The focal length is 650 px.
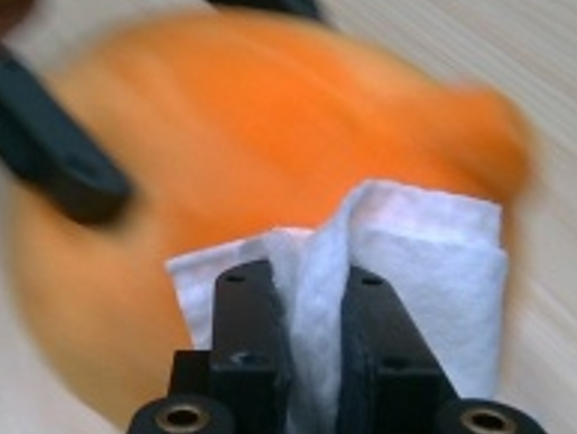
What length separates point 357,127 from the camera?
0.109 metres

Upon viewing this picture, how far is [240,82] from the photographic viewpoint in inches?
5.10

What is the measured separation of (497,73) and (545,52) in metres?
0.030

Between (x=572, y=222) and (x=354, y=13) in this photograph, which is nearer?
(x=572, y=222)

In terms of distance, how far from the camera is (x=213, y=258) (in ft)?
0.347

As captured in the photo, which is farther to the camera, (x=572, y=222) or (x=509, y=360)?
(x=572, y=222)

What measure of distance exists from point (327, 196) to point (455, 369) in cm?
3.5

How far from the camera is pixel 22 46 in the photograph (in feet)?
1.093

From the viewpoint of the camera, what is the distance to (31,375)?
0.207 m

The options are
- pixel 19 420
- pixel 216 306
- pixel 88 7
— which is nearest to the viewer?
pixel 216 306

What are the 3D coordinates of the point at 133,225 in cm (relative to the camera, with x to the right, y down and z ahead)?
(-3.0, 0.2, 12.1)

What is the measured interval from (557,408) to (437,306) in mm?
120

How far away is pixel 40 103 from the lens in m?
0.122

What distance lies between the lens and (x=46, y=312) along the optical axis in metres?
0.124

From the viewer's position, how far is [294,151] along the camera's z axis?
0.111m

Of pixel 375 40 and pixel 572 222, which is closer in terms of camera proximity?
pixel 572 222

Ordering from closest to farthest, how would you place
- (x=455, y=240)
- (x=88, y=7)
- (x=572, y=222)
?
1. (x=455, y=240)
2. (x=572, y=222)
3. (x=88, y=7)

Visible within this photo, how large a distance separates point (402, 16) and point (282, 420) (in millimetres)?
304

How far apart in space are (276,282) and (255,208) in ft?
0.057

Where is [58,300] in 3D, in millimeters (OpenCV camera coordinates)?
(-45, 16, 123)

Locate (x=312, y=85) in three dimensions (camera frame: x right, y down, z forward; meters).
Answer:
(0.004, -0.024, 0.120)

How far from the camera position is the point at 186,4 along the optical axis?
0.358 metres
